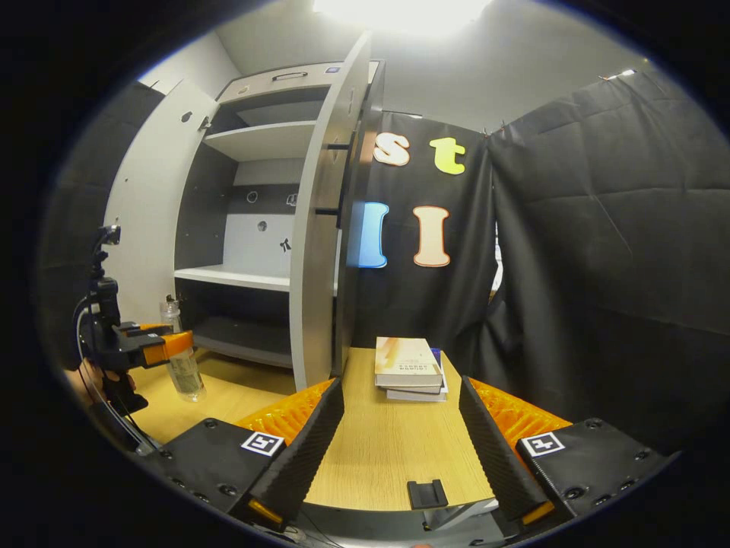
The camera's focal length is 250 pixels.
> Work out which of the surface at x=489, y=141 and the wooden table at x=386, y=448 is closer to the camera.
the wooden table at x=386, y=448
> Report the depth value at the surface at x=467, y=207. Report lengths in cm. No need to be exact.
103 cm
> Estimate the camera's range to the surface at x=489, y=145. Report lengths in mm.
1012 mm
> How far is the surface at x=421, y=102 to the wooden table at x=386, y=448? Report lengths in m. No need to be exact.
1.86 m
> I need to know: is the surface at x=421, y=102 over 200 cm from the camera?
no
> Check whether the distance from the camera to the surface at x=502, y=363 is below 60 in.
yes
